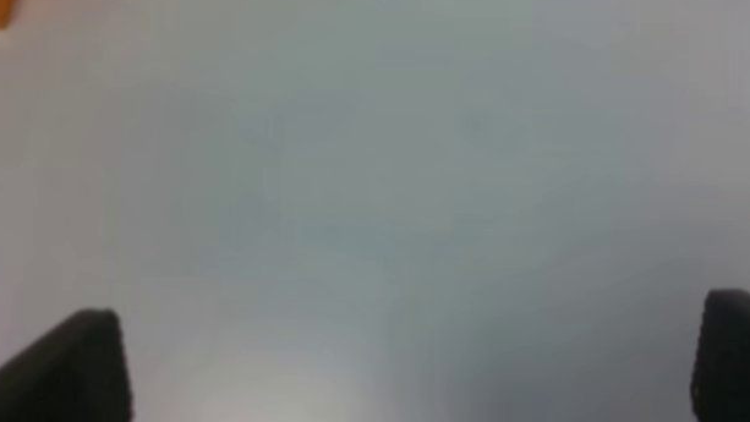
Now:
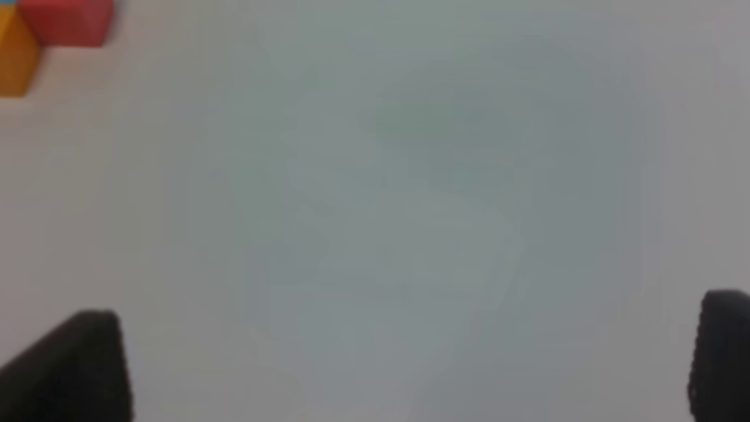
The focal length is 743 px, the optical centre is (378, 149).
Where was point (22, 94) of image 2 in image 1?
[2, 26]
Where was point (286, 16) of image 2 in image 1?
out of view
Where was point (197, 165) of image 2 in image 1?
[199, 124]
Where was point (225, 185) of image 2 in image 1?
[230, 150]
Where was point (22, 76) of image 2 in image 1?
out of view
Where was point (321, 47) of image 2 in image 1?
out of view
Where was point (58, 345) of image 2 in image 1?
on the gripper
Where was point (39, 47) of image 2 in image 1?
out of view
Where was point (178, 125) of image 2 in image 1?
[176, 71]
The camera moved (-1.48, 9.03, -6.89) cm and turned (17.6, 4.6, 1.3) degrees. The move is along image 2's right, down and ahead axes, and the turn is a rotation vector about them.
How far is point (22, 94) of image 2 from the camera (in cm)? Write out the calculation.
Same point in image 1: (2, 26)
Lens distortion: small
Without the rotation = (2, 26) rotated by (-17.6, -4.6, -1.3) degrees = (-76, 266)
Disparity in y = 266 - 94 = 172 px
Pixels from centre = 266 - 149 = 117 px
Depth = (focal length * move down - pixels from centre * move ahead) / disparity = (743 * 9.03 - 117 * (-6.89)) / 172 = (6709.29 - (-806.13)) / 172 = 7515.42 / 172 = 43.7 cm
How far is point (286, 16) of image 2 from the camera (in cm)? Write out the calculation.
Same point in image 1: out of view, so can't triangulate
Estimated depth ~ 47.7 cm
